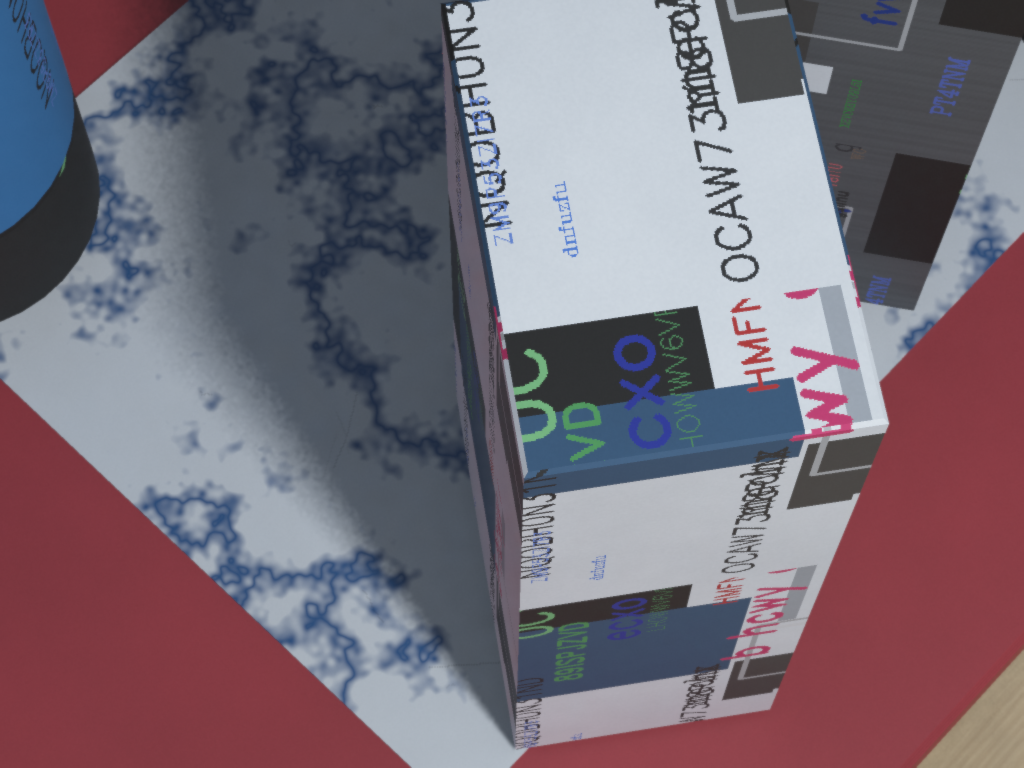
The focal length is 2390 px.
Input: How far off is the box at (649, 352) from whoever took this picture?
Output: 15.8 in
Input: Camera-to-point at (694, 269) range?
Output: 16.0 in
Input: Report the depth value at the point at (677, 322).
Output: 15.9 in
Input: For this image, is the camera closer to the point at (886, 96) or not, when compared with the point at (755, 156)? (yes/no)
Output: no
Input: Report the depth value at the point at (543, 577).
Output: 17.5 in
